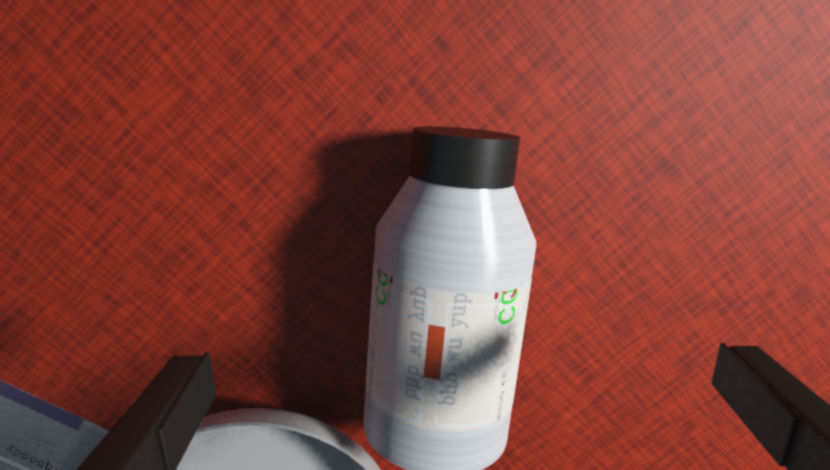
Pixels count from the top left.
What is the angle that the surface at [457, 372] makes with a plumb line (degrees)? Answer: 86
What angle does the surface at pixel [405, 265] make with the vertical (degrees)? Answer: 49
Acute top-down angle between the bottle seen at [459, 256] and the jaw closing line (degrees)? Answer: 84
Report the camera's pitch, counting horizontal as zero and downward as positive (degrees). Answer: 73
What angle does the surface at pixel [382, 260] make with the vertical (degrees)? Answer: 23
